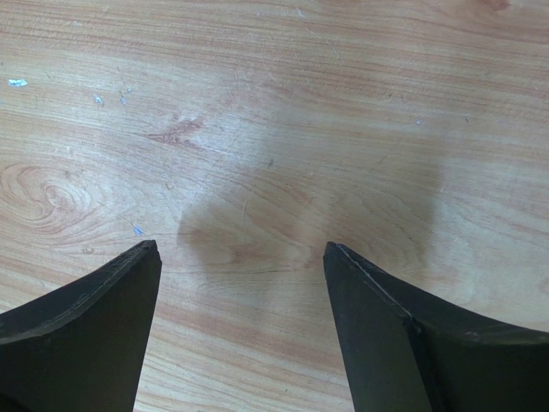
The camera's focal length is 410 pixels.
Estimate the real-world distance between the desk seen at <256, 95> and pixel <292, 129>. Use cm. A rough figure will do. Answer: About 2 centimeters
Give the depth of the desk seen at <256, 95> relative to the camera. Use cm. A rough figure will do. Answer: About 15 centimeters
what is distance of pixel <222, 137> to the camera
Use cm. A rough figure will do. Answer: About 15 centimeters
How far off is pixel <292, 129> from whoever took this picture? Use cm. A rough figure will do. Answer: About 15 centimeters
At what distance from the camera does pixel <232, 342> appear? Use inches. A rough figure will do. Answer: About 7 inches
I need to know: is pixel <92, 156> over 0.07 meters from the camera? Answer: Yes
